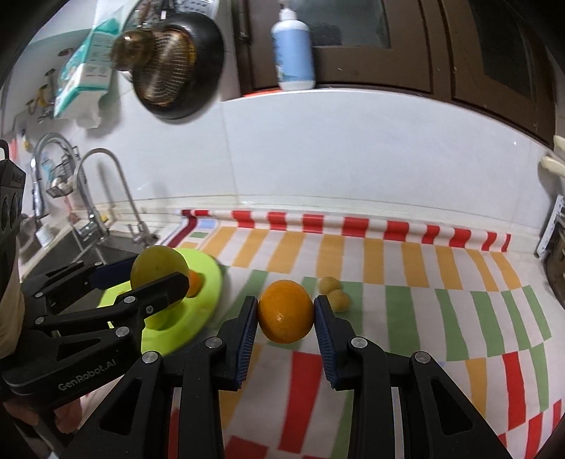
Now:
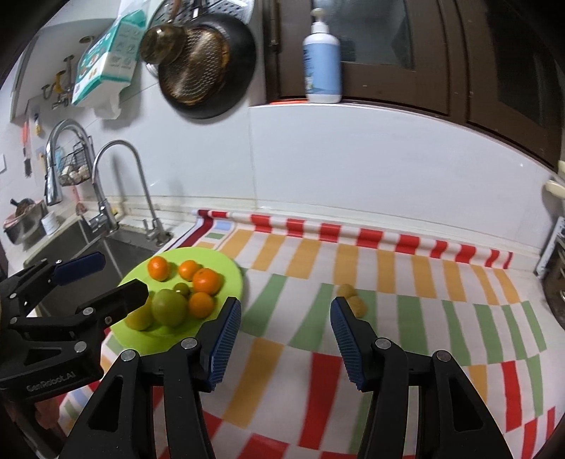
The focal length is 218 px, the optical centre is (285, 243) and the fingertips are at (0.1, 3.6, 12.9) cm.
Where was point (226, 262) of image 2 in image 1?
[207, 261]
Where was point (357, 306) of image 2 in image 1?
[339, 300]
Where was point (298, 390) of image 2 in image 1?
[278, 389]
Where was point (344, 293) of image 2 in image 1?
[326, 287]
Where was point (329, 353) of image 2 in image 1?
[310, 351]
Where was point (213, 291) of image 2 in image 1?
[192, 291]
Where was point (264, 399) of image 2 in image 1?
[243, 400]
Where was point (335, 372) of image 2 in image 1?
[317, 370]
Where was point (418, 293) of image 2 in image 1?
[408, 282]
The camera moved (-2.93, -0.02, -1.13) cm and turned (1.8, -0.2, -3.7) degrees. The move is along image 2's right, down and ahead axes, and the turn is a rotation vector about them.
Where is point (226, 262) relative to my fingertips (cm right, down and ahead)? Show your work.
Same point in image 1: (207, 261)
Lens distortion: too large to triangulate
Depth ≈ 33.6 cm
Right of the camera ≈ -9.3 cm
Down from the camera ≈ 3.1 cm
Offset = (right, down, depth) - fingertips = (-9.3, 3.1, 33.6) - (0.1, 3.6, 12.9) = (-9.4, -0.5, 20.7) cm
Would the fingertips close on that exact spot? no
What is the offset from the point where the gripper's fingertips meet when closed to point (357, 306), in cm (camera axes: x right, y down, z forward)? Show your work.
Same point in image 1: (339, 300)
Lens distortion: too large to triangulate
Depth ≈ 25.1 cm
Right of the camera ≈ 8.9 cm
Down from the camera ≈ 7.9 cm
Offset = (right, down, depth) - fingertips = (8.9, 7.9, 25.1) - (0.1, 3.6, 12.9) = (8.8, 4.3, 12.2) cm
Would the fingertips close on that exact spot? no
